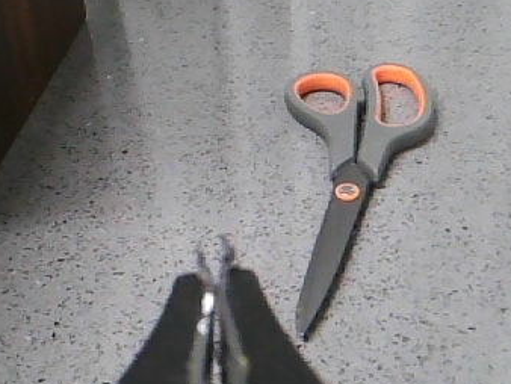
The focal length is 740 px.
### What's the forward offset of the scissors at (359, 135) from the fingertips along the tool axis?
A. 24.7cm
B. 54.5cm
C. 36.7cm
A

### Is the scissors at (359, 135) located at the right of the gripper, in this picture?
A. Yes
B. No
A

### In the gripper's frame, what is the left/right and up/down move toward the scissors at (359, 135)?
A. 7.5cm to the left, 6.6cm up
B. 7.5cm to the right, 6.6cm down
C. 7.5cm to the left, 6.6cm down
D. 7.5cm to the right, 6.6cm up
B

